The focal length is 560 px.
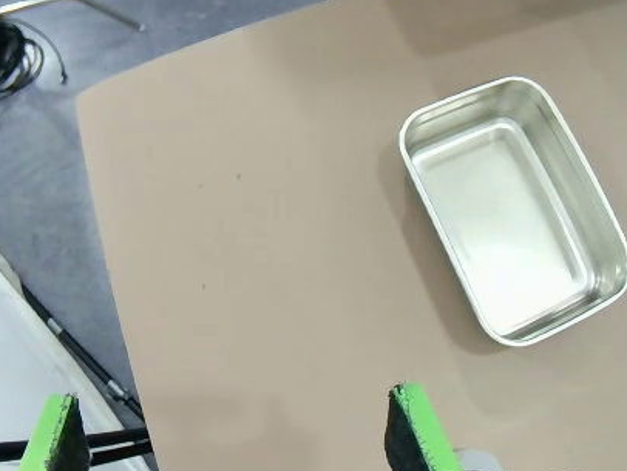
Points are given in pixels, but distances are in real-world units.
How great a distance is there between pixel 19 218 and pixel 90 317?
1.201 feet

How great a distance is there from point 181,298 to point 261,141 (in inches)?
5.78

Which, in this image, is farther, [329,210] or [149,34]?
[149,34]

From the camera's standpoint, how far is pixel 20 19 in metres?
1.58

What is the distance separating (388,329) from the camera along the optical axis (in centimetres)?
41.8

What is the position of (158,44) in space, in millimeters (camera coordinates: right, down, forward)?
(-435, -551, 1498)

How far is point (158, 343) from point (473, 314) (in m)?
0.25

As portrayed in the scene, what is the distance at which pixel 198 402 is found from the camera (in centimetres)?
41.5

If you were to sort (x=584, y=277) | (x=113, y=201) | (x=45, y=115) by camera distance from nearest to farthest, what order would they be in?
1. (x=584, y=277)
2. (x=113, y=201)
3. (x=45, y=115)

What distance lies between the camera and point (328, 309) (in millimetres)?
426

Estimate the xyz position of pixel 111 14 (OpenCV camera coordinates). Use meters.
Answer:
(-0.556, -0.628, 1.426)

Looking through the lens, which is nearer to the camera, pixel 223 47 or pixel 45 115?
pixel 223 47

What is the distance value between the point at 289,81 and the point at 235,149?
3.05 inches

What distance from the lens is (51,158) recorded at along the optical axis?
1426 millimetres

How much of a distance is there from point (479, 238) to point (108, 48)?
141.3cm

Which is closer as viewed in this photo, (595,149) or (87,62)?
(595,149)

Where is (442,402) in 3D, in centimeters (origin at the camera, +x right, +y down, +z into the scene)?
(9.8, 12.4, 40.1)

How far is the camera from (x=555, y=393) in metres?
0.39

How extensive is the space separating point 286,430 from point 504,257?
21.4 centimetres

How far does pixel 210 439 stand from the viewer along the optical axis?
407mm

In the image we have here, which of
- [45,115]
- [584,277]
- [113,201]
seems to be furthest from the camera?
[45,115]

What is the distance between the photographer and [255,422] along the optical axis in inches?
16.06

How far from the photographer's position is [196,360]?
0.42 meters
